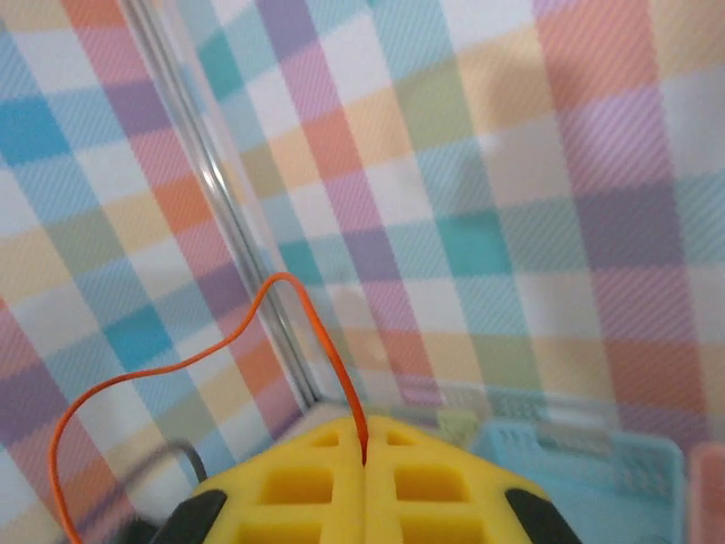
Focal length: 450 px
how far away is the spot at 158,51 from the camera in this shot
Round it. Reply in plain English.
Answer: That's 30 in.
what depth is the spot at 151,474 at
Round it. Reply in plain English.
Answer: 29 in from the camera.
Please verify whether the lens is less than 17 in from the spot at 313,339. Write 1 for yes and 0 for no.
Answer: 0
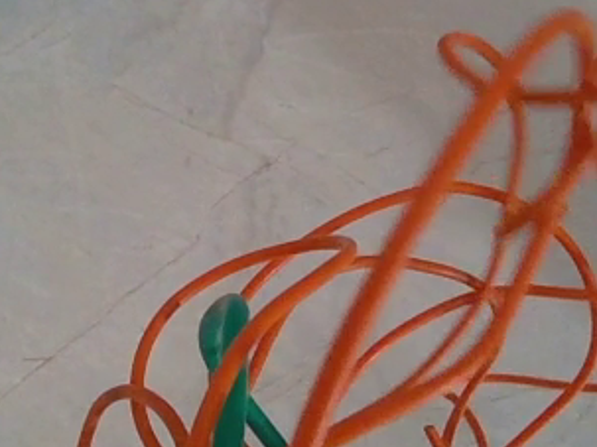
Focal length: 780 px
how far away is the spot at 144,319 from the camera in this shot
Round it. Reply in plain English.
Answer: That's 9 in.
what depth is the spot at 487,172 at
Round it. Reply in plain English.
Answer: 11 in from the camera.
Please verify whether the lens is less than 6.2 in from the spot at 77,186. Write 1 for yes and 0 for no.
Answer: 0
